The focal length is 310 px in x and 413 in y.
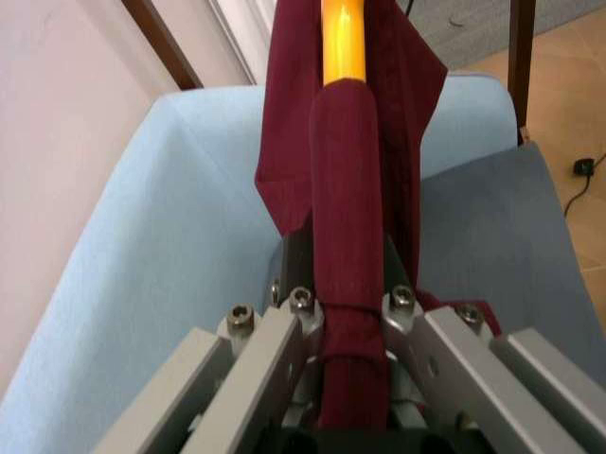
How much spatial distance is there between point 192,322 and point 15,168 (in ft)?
1.116

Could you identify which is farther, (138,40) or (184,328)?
(138,40)

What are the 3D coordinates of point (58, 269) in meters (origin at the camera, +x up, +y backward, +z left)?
(-0.052, -0.518, 0.414)

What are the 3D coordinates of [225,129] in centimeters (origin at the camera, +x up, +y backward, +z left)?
(15.9, -65.1, 15.9)

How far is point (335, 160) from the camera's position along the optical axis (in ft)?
0.361

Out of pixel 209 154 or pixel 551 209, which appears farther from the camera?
pixel 209 154

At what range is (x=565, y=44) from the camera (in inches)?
44.08

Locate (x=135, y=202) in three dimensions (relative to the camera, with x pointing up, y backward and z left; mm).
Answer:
(35, -548, 296)

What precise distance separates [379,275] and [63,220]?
62.2 cm

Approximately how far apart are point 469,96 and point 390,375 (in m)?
0.596

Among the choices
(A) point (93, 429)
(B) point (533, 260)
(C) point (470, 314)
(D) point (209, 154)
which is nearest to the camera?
(C) point (470, 314)

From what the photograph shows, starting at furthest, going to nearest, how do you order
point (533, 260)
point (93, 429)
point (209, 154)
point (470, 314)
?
point (209, 154)
point (533, 260)
point (93, 429)
point (470, 314)

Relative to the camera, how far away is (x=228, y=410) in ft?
0.208

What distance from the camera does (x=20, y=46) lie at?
0.522 meters

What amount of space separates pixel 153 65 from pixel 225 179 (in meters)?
0.315

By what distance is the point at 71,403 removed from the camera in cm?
40.3

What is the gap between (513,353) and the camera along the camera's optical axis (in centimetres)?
7.6

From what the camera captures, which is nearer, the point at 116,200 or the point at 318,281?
the point at 318,281

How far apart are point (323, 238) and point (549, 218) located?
0.604 m

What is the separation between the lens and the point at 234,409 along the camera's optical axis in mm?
64

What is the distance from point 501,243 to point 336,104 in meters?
0.553

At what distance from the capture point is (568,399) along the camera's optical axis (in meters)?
0.064

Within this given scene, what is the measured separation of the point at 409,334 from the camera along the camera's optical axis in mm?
93
